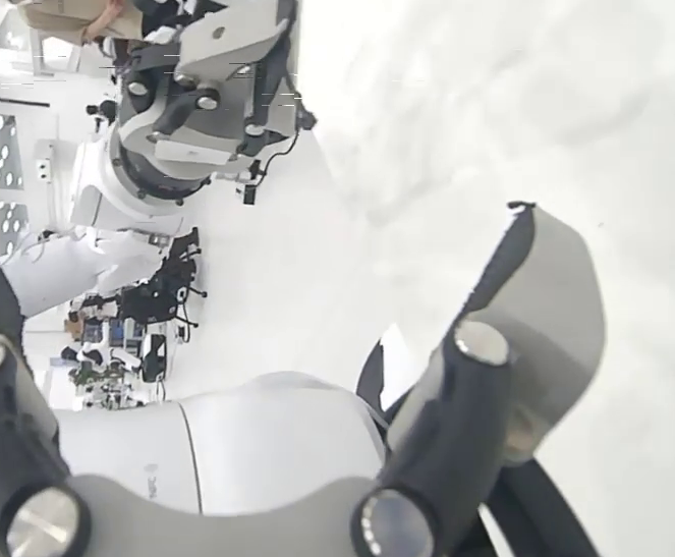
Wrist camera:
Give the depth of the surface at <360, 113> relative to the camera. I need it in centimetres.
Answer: ~36.3 centimetres
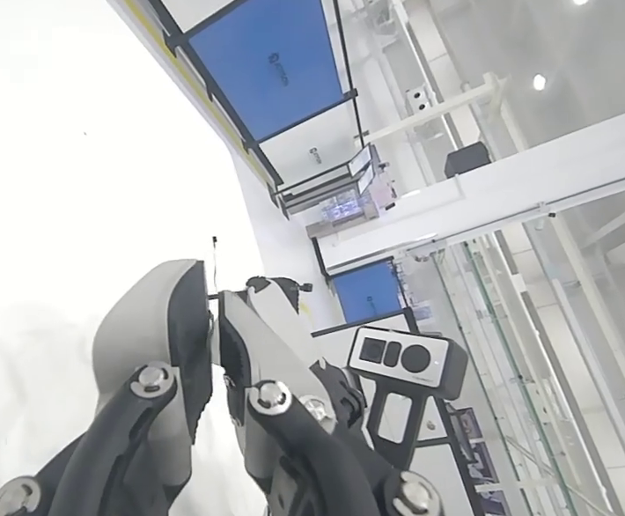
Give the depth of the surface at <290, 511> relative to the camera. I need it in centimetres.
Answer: ~8.1 centimetres
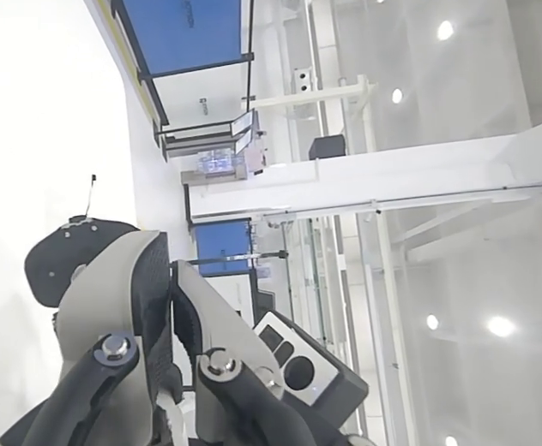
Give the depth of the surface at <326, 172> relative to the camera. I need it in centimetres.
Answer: ~430.7 centimetres
